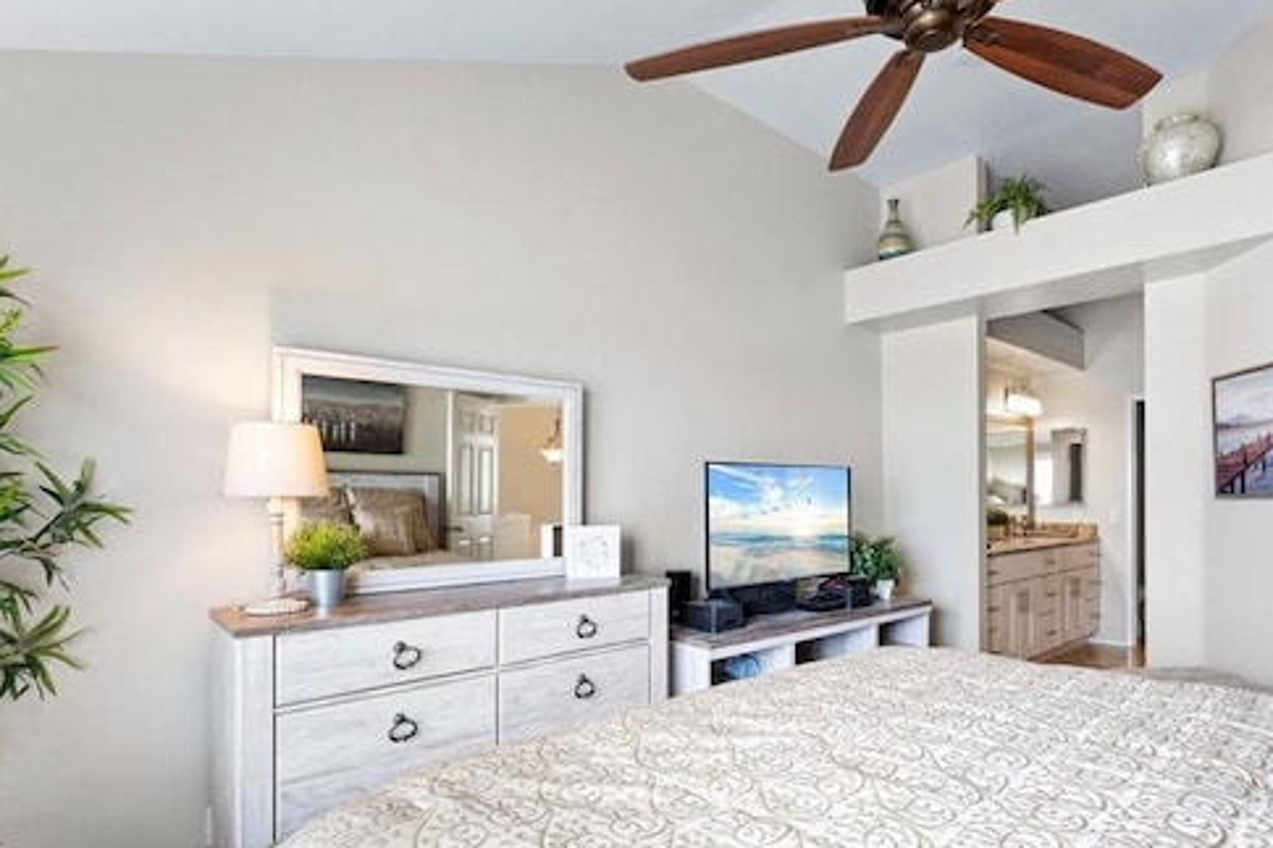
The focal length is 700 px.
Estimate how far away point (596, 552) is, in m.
2.787
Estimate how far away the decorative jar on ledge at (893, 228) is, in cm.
396.3
